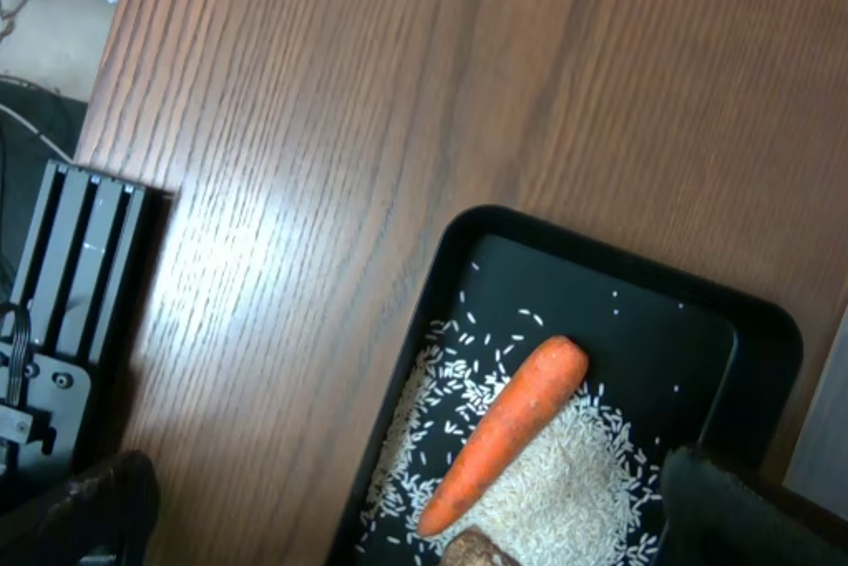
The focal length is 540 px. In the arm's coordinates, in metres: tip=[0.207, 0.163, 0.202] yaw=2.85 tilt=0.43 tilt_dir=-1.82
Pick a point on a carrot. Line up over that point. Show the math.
Carrot: pixel (533, 399)
Spot straight below the gripper: (415, 340)
Gap right in the image ≈ 0.063 m
Gap up in the image ≈ -0.029 m
Image right, in the arm's axes = (cos(yaw), sin(yaw)) = (cos(2.85), sin(2.85)) = (-0.958, 0.287)
Image up, in the arm's axes = (-sin(yaw), cos(yaw)) = (-0.287, -0.958)
Move = gap right · image right + gap up · image up = 0.063 · (-0.958, 0.287) + (-0.029) · (-0.287, -0.958) = (-0.052, 0.046) m
Target = tip + move = (0.207, 0.163) + (-0.052, 0.046) = (0.155, 0.209) m
Distance to move = √((-0.052)² + 0.046²) = 0.069 m
Lined up already (within 0.02 m)? 0.069 ≥ 0.02, so no
